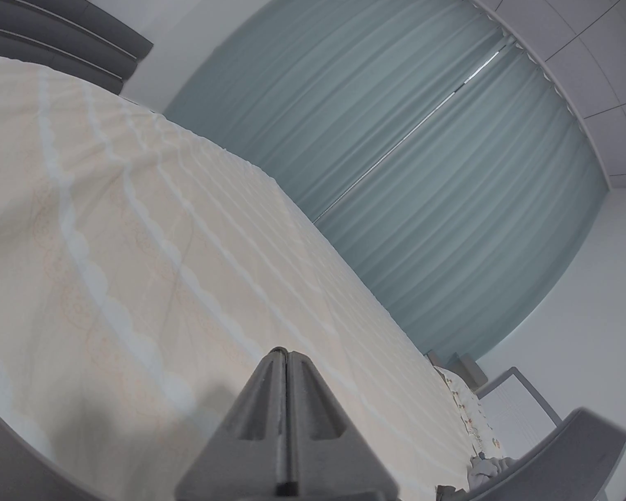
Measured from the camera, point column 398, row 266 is 133 centimeters away.
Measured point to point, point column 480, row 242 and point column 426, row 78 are 114 centimeters apart.
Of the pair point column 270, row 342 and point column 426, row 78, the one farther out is point column 426, row 78.
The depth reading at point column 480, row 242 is 123 centimeters.
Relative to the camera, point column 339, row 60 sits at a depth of 116 centimeters.
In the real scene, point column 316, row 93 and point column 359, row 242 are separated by 102 centimeters, point to point.
